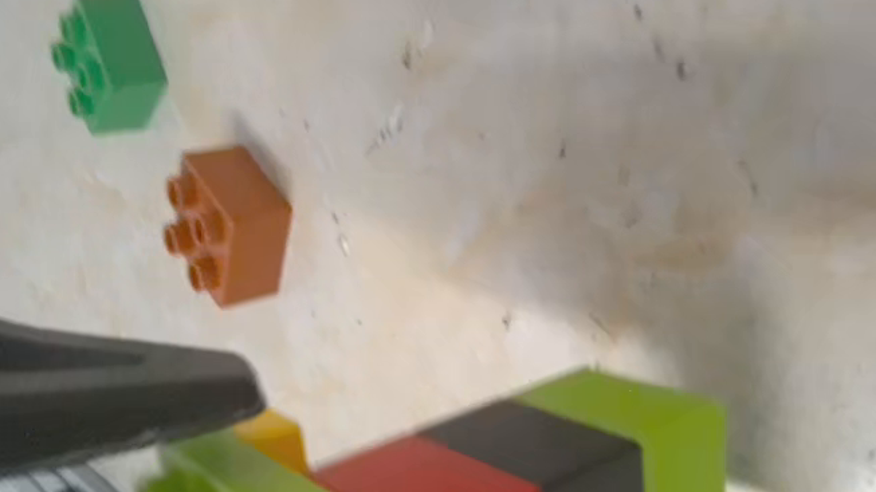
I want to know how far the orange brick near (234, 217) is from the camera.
Approx. 9.7 in
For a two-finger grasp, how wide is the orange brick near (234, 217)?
Approx. 1.2 in
